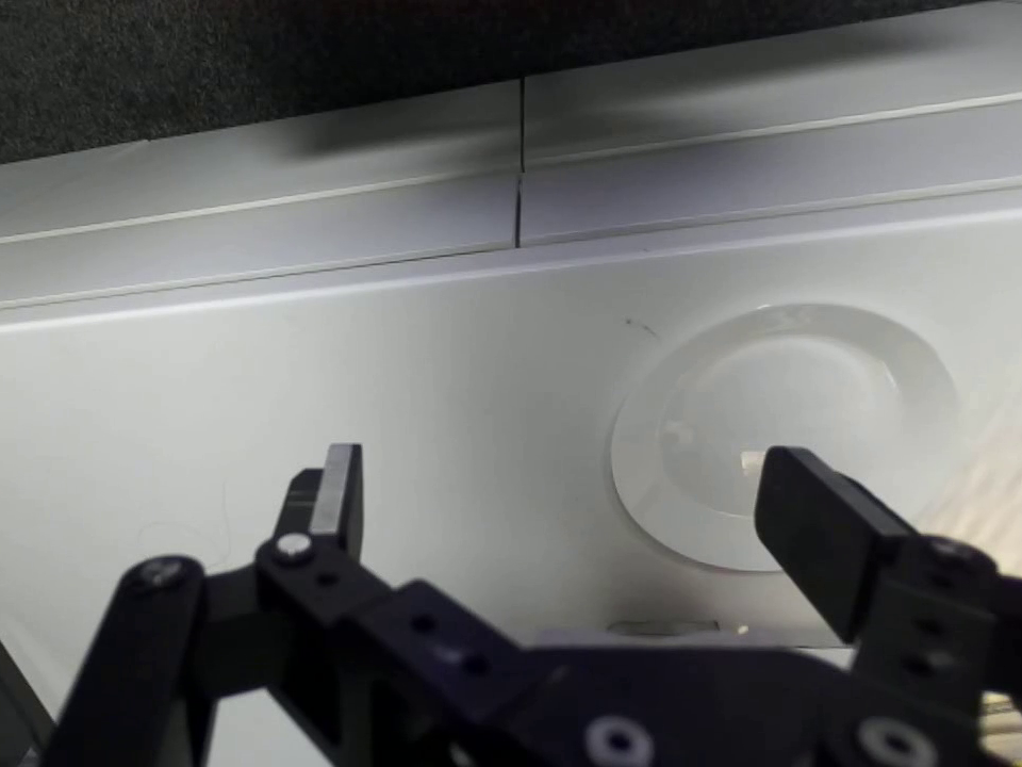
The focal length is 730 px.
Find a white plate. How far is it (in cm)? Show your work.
Position in the image: (814, 376)
Edges: (635, 520), (913, 332)
Span in the image = √((913 − 635)² + (520 − 332)²) = 336 px
Physical span ≈ 18.6 cm
Distance from the camera = focal length × physical span / span in the image = 730 × 18.6 / 336 = 40.4 cm
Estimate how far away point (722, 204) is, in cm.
44.0
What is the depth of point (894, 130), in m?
0.524
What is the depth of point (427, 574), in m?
0.539
